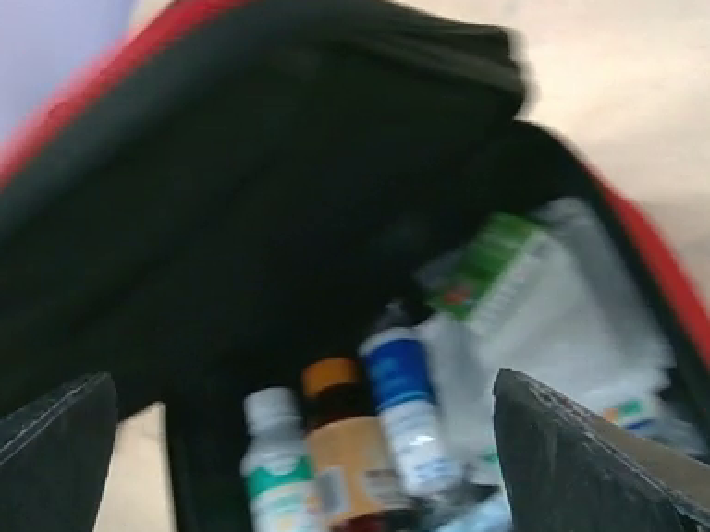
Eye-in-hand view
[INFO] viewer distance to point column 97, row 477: 13.2 centimeters
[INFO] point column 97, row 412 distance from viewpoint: 13.4 centimeters
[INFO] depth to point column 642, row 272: 26.6 centimeters
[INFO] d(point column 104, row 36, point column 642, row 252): 66.0 centimeters
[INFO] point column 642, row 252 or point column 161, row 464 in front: point column 642, row 252
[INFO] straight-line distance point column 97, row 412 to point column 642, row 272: 20.3 centimeters
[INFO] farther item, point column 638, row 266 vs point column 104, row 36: point column 104, row 36
